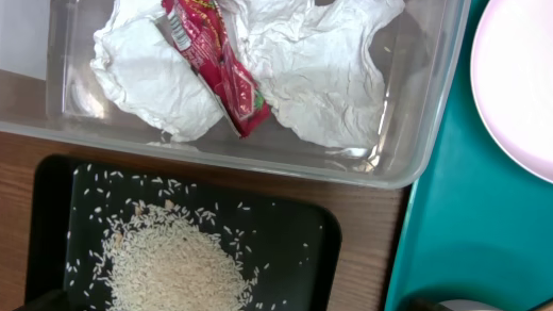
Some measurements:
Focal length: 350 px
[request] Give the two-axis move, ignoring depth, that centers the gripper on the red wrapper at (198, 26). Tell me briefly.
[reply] The offset is 3.3 centimetres to the left and 6.7 centimetres up.
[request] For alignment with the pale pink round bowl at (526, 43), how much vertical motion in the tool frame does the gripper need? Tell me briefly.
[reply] Jog 5.7 centimetres up.
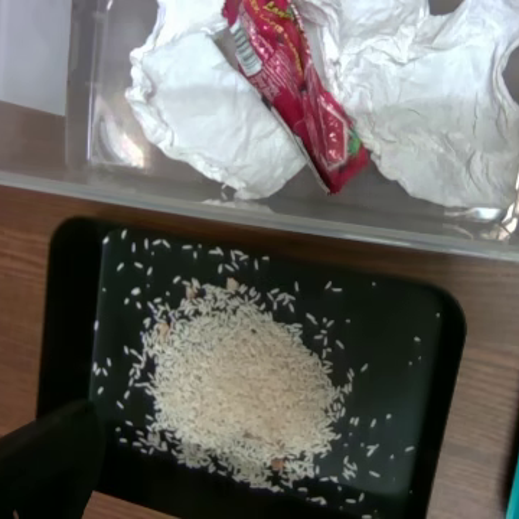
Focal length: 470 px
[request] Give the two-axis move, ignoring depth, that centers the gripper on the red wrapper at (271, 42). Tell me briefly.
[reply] The offset is 3.3 centimetres to the left and 6.7 centimetres up.
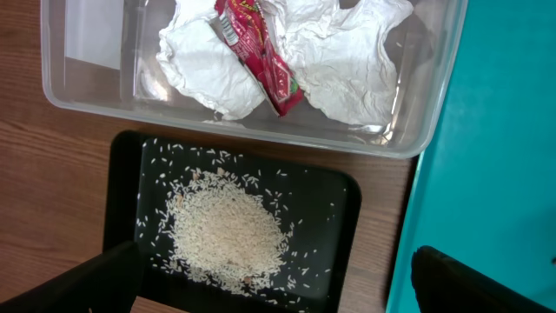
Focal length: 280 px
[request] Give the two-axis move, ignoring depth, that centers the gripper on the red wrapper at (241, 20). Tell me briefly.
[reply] The offset is 3.5 centimetres to the left and 7.1 centimetres up.
